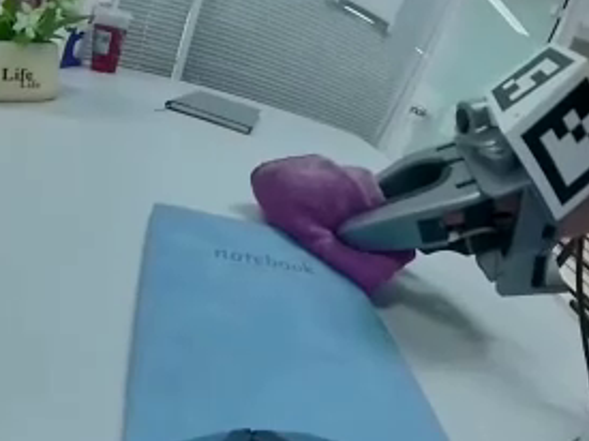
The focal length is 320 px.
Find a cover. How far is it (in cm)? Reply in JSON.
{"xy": [251, 339], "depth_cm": 15.8}
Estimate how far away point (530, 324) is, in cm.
31.0
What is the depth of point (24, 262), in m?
0.153
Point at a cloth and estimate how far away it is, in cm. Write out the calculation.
Location: (315, 193)
Opposite edges: (307, 249), (365, 169)
Apparent size = √((365 - 307)² + (249 - 169)²) = 99 px
Actual size ≈ 7.6 cm
Distance from the camera = focal length · actual size / apparent size = 320 · 7.6 / 99 = 24.6 cm
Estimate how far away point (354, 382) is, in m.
0.157
